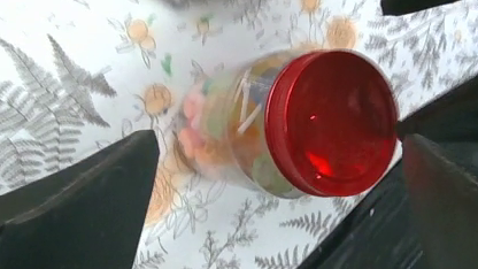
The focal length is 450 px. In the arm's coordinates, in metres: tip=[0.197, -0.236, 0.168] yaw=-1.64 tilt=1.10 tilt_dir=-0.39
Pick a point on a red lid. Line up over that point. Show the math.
Red lid: pixel (331, 107)
Going straight down, the gripper lands at: (151, 145)
Offset right in the image ≈ 0.038 m
Offset up in the image ≈ 0.016 m
Image right, in the arm's axes = (cos(yaw), sin(yaw)) = (cos(-1.64), sin(-1.64)) = (-0.069, -0.998)
Image up, in the arm's axes = (-sin(yaw), cos(yaw)) = (0.998, -0.069)
Move = offset right × image right + offset up × image up = 0.038 × (-0.069, -0.998) + 0.016 × (0.998, -0.069) = (0.013, -0.039) m
Target = tip + move = (0.197, -0.236) + (0.013, -0.039) = (0.210, -0.275) m
Length of the move = √(0.013² + (-0.039)²) = 0.041 m
Already lined up (within 0.02 m)? 0.041 ≥ 0.02, so no
